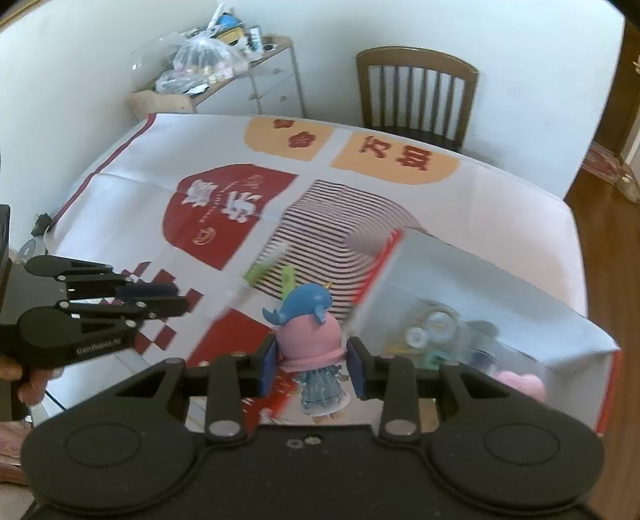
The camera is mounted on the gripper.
> How far is it from pixel (224, 151) over to the cluttered side cabinet at (224, 72)? (Unit: centimetres) Write numbers in words.
forty-seven centimetres
> In terms of distance to the camera, which is greater: the red box at (480, 280) or pixel (224, 151)?
pixel (224, 151)
> What's the distance to the cluttered side cabinet at (224, 72) from the camera position? (Unit: centimetres) Write numbers in words.
eighty centimetres
> what is distance between pixel (75, 221) and the red box at (480, 280)
(Unit: centimetres) Write numbers in words.
eighty-four centimetres
> How far from the camera would you say pixel (431, 291) is? (Unit: centimetres) Write numbers in words.
thirty-two centimetres
> How far is pixel (90, 219) from where the picture was taken? (Unit: centimetres) Write numbers in words.
fifty-six centimetres
